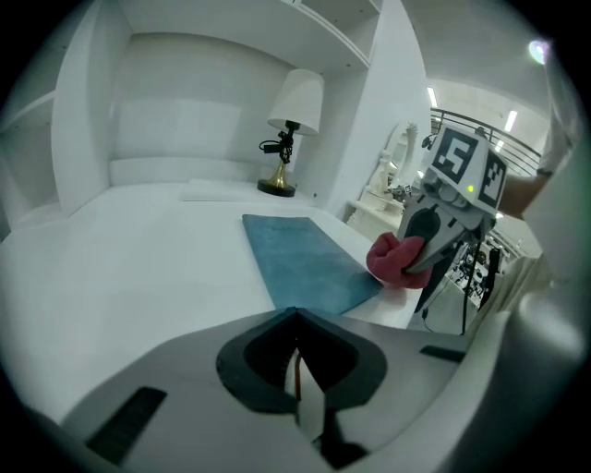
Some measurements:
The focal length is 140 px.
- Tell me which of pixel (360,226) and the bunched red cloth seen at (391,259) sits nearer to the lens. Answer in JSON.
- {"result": "bunched red cloth seen at (391,259)"}
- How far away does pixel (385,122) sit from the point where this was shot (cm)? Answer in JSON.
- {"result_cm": 57.9}
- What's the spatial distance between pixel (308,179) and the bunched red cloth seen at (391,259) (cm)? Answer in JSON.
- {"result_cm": 43.2}
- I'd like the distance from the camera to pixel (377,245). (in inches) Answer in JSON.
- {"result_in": 7.0}
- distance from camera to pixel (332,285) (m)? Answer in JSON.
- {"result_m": 0.156}
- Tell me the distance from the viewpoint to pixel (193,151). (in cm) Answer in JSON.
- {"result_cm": 34.0}
